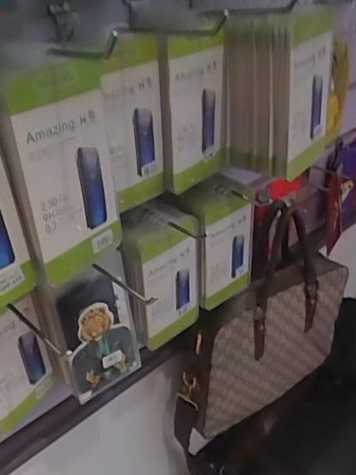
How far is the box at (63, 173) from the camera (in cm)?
36.4
